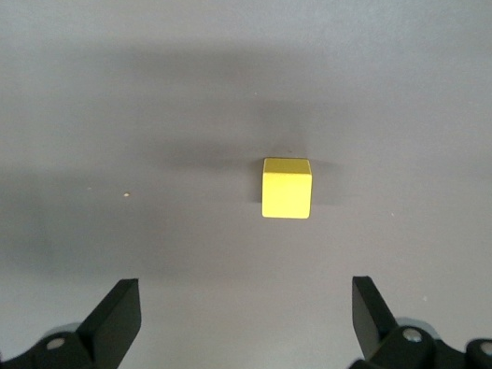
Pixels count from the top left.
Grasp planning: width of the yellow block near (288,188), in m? 0.051 m.
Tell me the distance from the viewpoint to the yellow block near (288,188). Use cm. 36.5 cm.
